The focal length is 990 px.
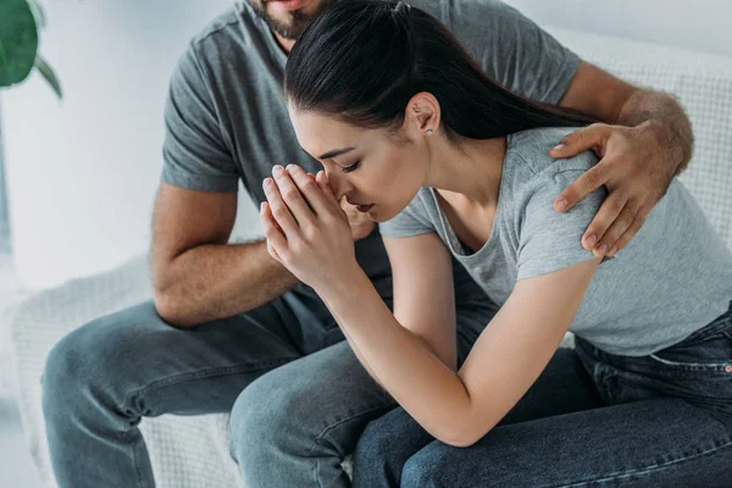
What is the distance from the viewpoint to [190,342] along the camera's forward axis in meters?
1.60

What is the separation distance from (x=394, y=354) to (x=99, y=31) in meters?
1.50

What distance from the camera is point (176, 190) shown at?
1671 millimetres

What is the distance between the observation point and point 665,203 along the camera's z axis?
4.29 feet

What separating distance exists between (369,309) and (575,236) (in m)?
0.27

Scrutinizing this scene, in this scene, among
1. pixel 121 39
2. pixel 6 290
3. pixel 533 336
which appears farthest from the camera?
pixel 6 290

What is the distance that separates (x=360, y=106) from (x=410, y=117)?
0.07m

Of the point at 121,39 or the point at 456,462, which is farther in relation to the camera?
the point at 121,39

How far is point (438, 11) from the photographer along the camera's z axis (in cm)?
162

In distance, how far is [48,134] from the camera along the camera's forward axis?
256 centimetres

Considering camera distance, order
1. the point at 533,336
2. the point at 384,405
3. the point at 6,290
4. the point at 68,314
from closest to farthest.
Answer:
1. the point at 533,336
2. the point at 384,405
3. the point at 68,314
4. the point at 6,290

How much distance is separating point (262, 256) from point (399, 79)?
514mm

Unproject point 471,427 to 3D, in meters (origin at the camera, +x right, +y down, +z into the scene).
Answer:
(0.13, 0.23, 1.23)

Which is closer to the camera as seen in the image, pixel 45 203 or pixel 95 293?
pixel 95 293

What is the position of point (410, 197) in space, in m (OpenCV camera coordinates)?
(0.06, -0.06, 1.27)

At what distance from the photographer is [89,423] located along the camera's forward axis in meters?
1.54

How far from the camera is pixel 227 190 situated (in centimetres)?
169

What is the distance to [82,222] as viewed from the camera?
2.64 m

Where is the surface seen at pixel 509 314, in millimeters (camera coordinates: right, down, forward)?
(175, 86, 1206)

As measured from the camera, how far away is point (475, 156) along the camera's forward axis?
50.6 inches

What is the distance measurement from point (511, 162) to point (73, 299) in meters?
1.09

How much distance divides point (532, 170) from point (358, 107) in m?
0.24

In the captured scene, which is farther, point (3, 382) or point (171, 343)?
point (3, 382)
